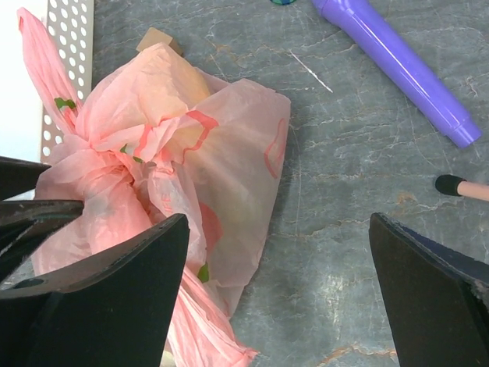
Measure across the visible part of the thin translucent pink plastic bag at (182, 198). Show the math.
Actual size: about 18.2 cm
Edge pixels: (39, 178), (271, 211)
Size in pixels = sqrt((271 - 39)^2 + (211 - 178)^2) = 234 px
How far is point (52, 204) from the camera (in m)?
0.21
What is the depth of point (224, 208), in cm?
27.4
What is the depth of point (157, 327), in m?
0.11
